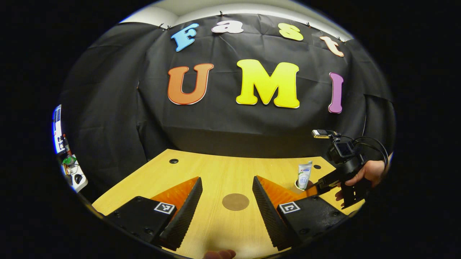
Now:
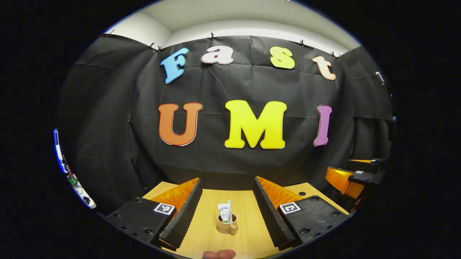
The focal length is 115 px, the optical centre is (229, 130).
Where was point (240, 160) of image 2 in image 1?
[253, 118]
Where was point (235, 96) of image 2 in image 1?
[247, 56]
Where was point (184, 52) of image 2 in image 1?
[194, 26]
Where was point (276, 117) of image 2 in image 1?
[289, 76]
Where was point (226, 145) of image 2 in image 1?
[237, 101]
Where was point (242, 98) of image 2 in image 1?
[253, 58]
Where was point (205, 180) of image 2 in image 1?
[214, 141]
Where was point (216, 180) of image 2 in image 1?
[226, 143]
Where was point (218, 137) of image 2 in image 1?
[229, 94]
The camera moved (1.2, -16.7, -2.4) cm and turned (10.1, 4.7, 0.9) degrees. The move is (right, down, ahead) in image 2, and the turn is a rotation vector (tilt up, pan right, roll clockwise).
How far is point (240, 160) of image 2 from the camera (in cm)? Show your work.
Match in image 1: (253, 118)
Lens distortion: too large to triangulate
Estimated depth ≈ 67.4 cm
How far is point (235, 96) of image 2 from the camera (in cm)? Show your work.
Match in image 1: (247, 56)
Lens distortion: too large to triangulate
Estimated depth ≈ 67.4 cm
